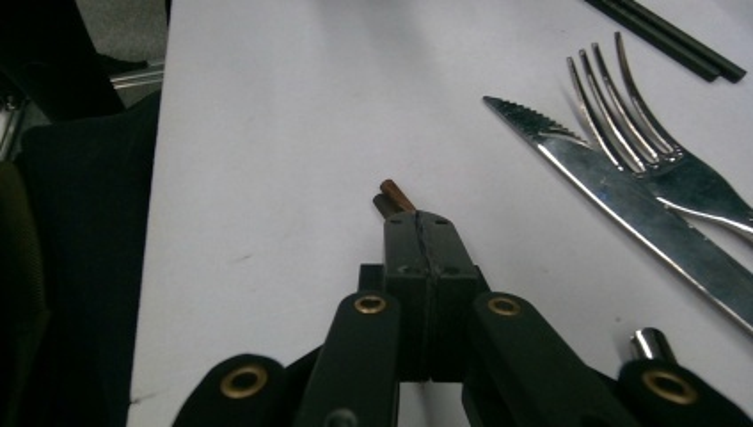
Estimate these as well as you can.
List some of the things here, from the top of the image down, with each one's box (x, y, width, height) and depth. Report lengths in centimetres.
1. black chopstick: [586, 0, 160, 82]; 14.6 cm
2. silver fork: [568, 32, 185, 210]; 12.7 cm
3. silver table knife: [483, 96, 270, 238]; 10.6 cm
4. shiny metal cylinder: [630, 327, 47, 36]; 9.6 cm

